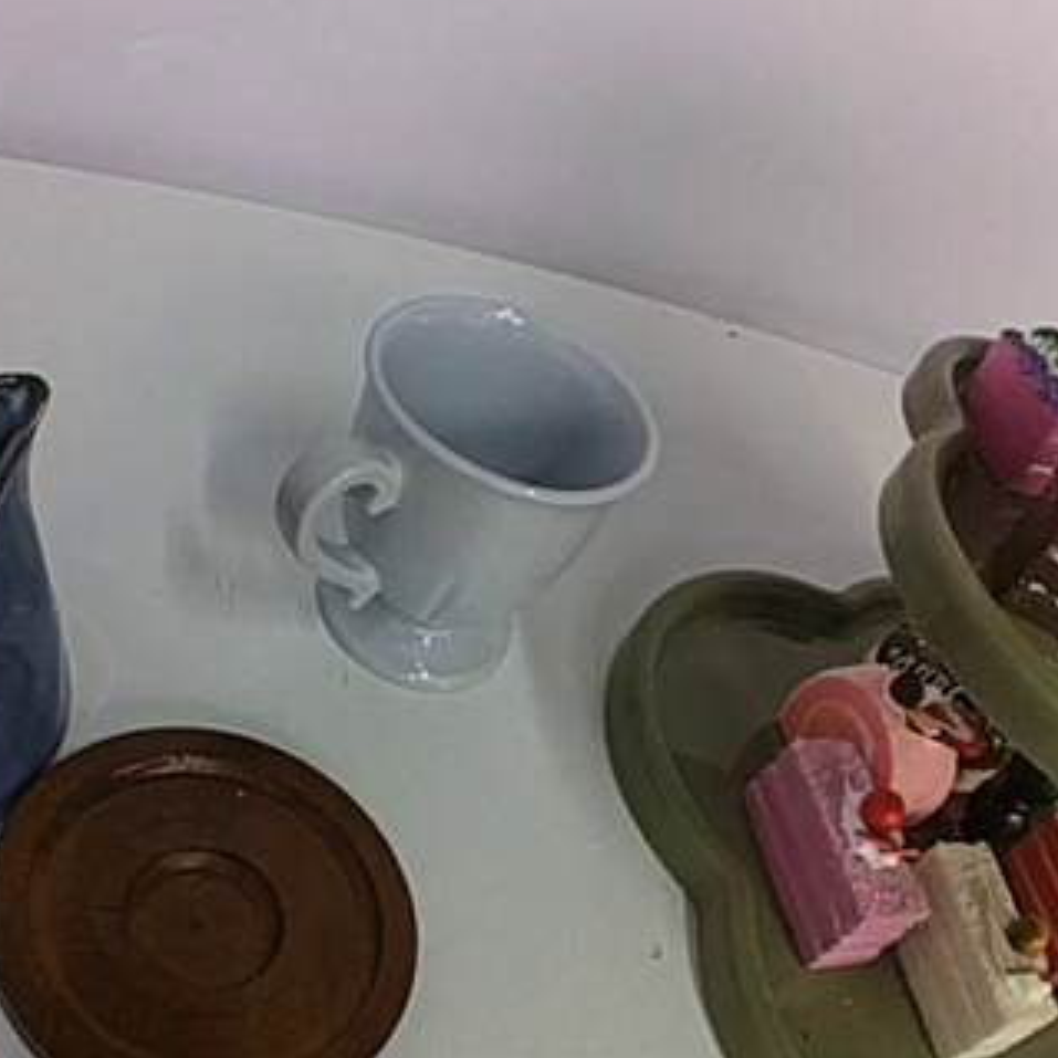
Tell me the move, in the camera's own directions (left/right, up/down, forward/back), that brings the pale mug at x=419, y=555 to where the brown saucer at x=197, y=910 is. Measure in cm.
Left 5.5cm / down 9.1cm / back 3.8cm.
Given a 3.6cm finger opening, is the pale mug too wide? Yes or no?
Yes.
